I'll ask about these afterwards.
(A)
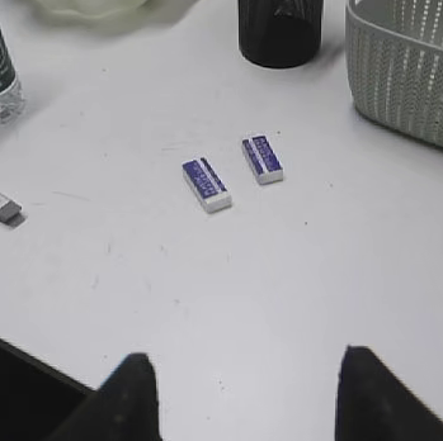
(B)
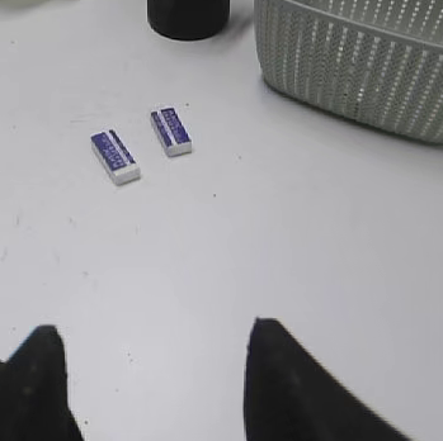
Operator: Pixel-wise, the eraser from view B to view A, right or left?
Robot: Right
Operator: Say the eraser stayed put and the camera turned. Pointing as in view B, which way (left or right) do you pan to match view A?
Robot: Left
